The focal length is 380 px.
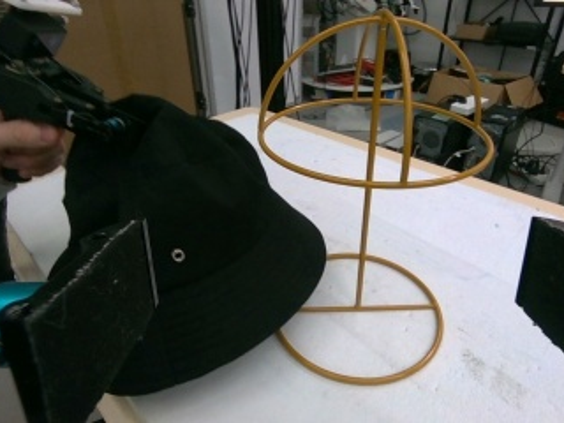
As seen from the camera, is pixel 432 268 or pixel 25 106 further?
pixel 432 268

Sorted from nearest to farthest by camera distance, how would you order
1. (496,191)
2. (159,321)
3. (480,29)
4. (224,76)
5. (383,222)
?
(159,321) → (383,222) → (496,191) → (224,76) → (480,29)

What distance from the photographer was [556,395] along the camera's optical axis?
11.18 inches

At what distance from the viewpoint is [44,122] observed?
0.308m

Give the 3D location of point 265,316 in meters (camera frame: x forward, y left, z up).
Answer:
(0.298, 0.013, -0.082)

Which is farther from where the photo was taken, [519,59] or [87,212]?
[519,59]

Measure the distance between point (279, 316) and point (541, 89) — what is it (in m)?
2.933

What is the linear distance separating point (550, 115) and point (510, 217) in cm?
259.7

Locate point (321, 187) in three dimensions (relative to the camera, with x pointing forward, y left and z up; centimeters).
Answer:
(57.1, -6.0, 3.5)

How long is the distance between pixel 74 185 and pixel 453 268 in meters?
0.375

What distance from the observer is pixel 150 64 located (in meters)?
1.979

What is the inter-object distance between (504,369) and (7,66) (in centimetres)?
46.0

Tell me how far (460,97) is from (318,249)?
1712 millimetres

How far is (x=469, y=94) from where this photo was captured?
242.7cm

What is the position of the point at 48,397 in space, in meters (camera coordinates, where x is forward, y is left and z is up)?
(0.058, 0.035, -0.028)

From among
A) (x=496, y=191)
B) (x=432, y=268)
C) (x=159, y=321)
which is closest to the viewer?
(x=159, y=321)

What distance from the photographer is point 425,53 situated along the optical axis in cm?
323.9

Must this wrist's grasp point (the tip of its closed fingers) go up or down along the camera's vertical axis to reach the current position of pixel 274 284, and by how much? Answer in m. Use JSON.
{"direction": "down", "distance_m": 0.053}

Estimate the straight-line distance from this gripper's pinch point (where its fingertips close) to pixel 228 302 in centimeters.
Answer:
19.8

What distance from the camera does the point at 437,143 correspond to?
5.519 ft

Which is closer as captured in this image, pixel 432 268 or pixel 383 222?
pixel 432 268

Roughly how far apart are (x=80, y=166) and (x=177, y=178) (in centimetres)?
9.6

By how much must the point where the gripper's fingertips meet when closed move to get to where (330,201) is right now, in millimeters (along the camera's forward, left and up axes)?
(422, -56, 20)

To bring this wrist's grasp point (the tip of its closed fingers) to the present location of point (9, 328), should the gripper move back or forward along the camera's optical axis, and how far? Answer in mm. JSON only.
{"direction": "back", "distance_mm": 57}

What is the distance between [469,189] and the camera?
0.555m

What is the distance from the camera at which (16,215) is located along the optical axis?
53.1 centimetres

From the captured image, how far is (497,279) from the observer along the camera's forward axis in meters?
0.393
